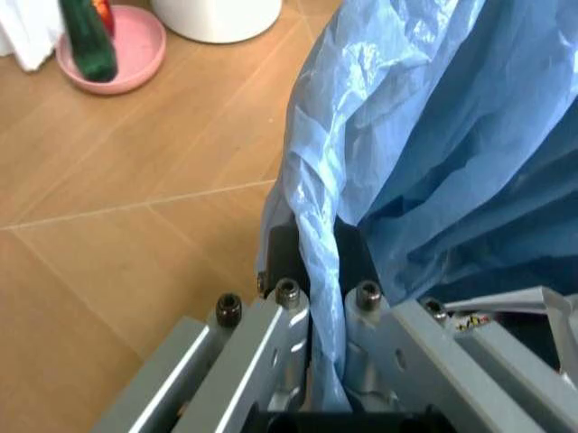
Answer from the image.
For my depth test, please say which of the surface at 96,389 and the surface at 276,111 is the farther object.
The surface at 276,111.
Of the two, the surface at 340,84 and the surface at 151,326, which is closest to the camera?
The surface at 340,84.
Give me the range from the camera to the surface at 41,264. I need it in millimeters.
439 mm.
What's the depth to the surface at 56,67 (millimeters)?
603 mm.
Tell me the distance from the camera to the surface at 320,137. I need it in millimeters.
91 mm.
